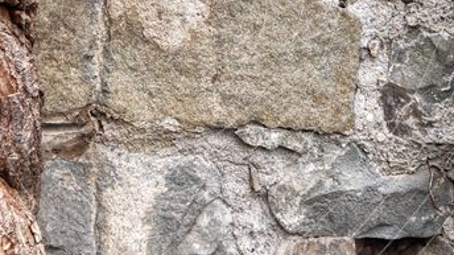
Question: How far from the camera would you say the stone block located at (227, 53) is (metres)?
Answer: approx. 1.72 metres

